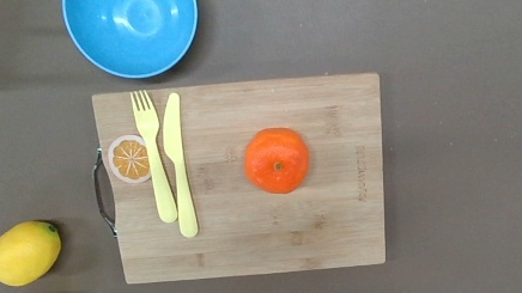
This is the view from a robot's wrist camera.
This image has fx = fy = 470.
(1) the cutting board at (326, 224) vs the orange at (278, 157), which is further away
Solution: cutting board
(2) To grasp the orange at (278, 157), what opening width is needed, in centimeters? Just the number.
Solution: 7.0
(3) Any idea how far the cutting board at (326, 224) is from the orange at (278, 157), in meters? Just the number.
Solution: 0.127
